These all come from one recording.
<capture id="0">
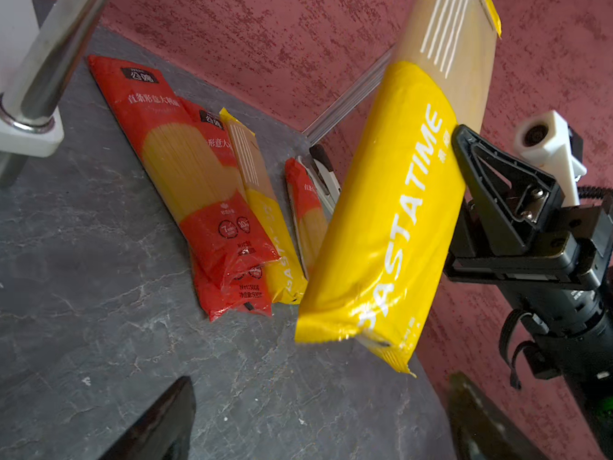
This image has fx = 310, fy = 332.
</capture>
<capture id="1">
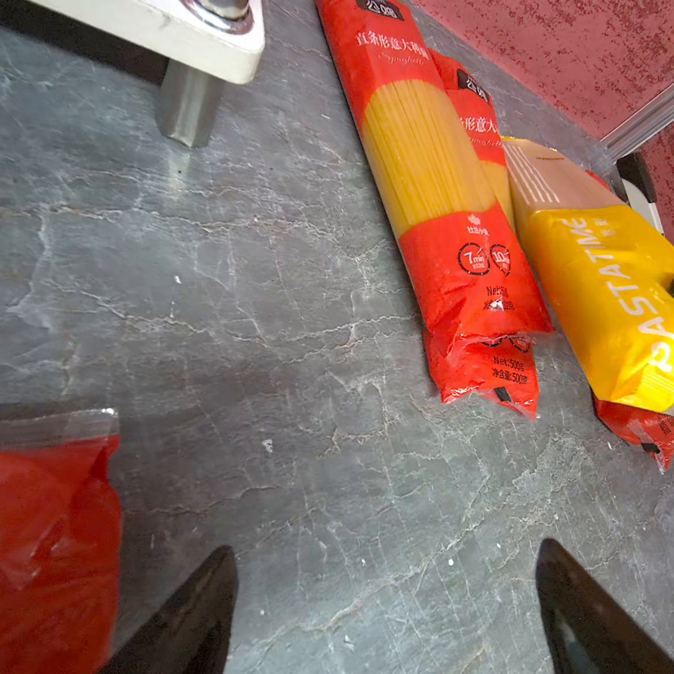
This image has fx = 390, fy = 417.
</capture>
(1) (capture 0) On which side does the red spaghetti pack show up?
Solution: left
